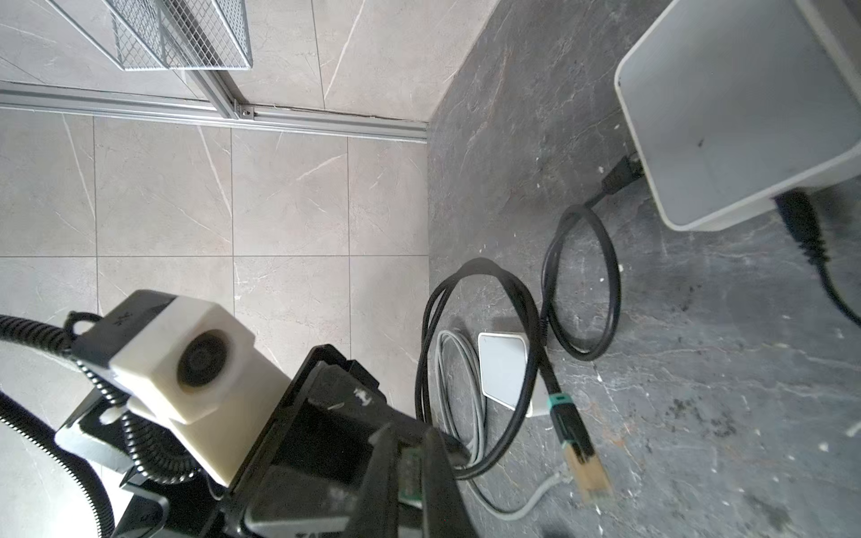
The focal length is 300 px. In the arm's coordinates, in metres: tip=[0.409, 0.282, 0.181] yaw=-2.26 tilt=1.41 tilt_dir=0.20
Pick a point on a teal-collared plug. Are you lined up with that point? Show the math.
Teal-collared plug: at (578, 451)
Where the gripper would land if lowered vertically: (785, 412)
Error right in the image: about -0.024 m
Error up in the image: about -0.015 m
Image right, in the arm's axes = (cos(yaw), sin(yaw)) = (cos(-2.26), sin(-2.26)) = (-0.636, -0.772)
Image up, in the arm's axes = (-sin(yaw), cos(yaw)) = (0.772, -0.636)
Move = error right * image right + error up * image up = -0.024 * (-0.636, -0.772) + (-0.015) * (0.772, -0.636) = (0.004, 0.028) m
Target = tip + move = (0.409, 0.282) + (0.004, 0.028) = (0.413, 0.310) m
Distance to move = sqrt(0.004^2 + 0.028^2) = 0.028 m
Lined up (within 0.02 m)? 0.028 >= 0.02, so no
